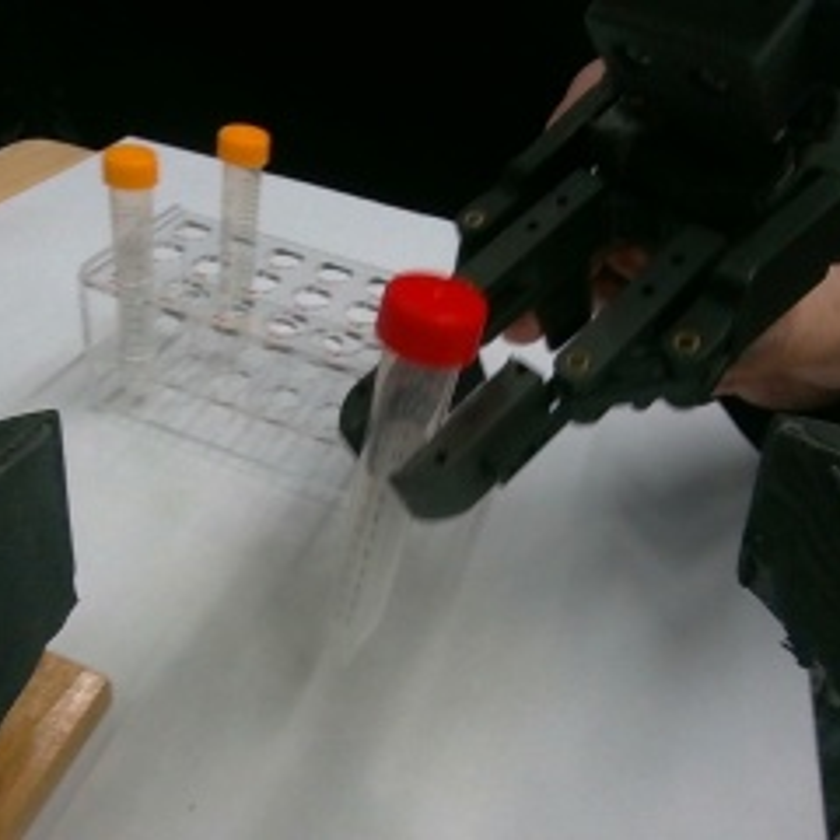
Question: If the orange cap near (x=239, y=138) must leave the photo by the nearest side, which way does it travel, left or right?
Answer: left

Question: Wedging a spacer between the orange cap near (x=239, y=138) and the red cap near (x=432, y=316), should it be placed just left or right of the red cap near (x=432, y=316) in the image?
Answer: left

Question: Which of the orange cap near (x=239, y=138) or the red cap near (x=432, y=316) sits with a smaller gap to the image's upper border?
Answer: the orange cap

